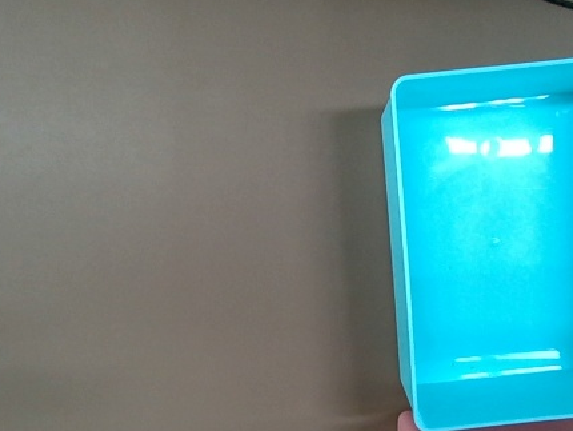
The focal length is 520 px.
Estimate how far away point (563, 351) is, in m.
0.562
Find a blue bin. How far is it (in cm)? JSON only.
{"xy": [528, 171], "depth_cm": 54.2}
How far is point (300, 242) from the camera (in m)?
0.551
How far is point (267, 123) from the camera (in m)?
0.538
